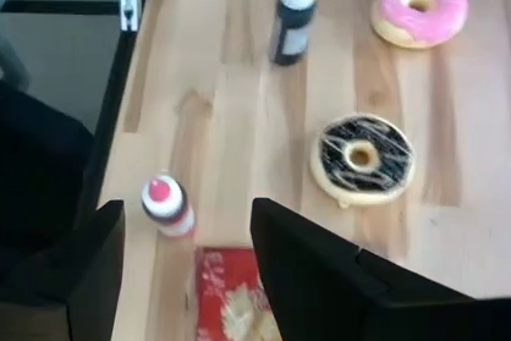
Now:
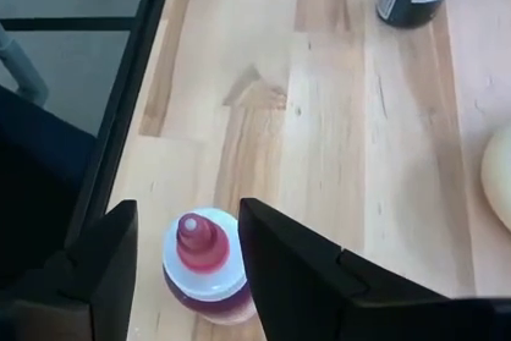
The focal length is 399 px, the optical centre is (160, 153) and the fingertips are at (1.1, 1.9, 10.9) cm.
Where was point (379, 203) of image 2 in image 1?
[259, 172]
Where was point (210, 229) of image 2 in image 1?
[166, 184]
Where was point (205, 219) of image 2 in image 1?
[163, 181]
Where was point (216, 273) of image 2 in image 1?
[168, 203]
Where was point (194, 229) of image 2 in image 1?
[158, 184]
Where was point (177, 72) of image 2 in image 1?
[146, 90]
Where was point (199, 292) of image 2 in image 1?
[161, 212]
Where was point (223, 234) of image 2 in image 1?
[172, 186]
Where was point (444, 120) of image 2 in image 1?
[297, 124]
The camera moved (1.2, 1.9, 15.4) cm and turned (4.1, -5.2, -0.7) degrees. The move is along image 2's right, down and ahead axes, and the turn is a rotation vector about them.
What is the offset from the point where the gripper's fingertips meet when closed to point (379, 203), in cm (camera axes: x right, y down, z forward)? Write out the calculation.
Same point in image 1: (259, 172)
Lens distortion: small
Corrected for the turn = (259, 172) rotated by (-4.1, 5.2, 0.7) degrees = (299, 203)
Parallax in x = 299 - 379 = -80 px
Pixels from centre = 299 - 160 = 139 px
Depth = (focal length * move right - pixels from centre * move ahead) / parallax = (399 * 1.2 - 139 * 15.4) / (-80) = (478.8 - 2140.6) / (-80) = -1661.8 / (-80) = 20.8 cm
Right of the camera ≈ 11.6 cm
Down from the camera ≈ 2.6 cm
Offset = (right, down, depth) - fingertips = (11.6, 2.6, 20.8) - (1.1, 1.9, 10.9) = (10.5, 0.7, 9.9) cm
Would closing now pinch that exact spot? no
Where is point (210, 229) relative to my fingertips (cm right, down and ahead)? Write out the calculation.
Same point in image 1: (166, 184)
Lens distortion: small
Corrected for the turn = (166, 184) rotated by (-4.1, 5.2, 0.7) degrees = (202, 214)
Parallax in y = 214 - 229 = -15 px
Pixels from centre = 214 - 153 = 61 px
Depth = (focal length * move down - pixels from centre * move ahead) / parallax = (399 * 1.9 - 61 * 15.4) / (-15) = (758.1 - 939.4) / (-15) = -181.3 / (-15) = 12.1 cm
Right of the camera = (x - centre x) * depth / focal length = (210 - 160) * 12.1 / 399 = 1.5 cm
Down from the camera = (y - centre y) * depth / focal length = (229 - 153) * 12.1 / 399 = 2.3 cm
Offset = (right, down, depth) - fingertips = (1.5, 2.3, 12.1) - (1.1, 1.9, 10.9) = (0.4, 0.4, 1.2) cm
Would closing now pinch that exact spot? maybe
